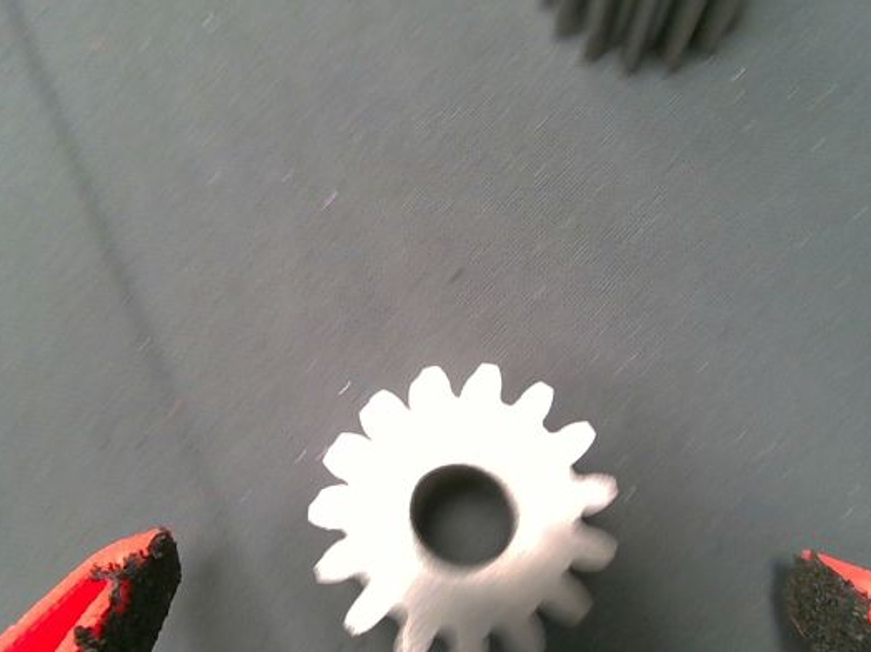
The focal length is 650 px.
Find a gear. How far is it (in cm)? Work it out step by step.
Pixel: (438, 597)
Edge pixels: (361, 436), (581, 619)
Apparent size = sqrt((581 - 361)**2 + (619 - 436)**2) = 286 px
Actual size ~ 3.9 cm
Distance = focal length * actual size / apparent size = 650 * 3.9 / 286 = 8.9 cm
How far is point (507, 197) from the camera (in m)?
0.124
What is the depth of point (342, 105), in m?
0.131
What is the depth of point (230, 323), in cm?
12.2
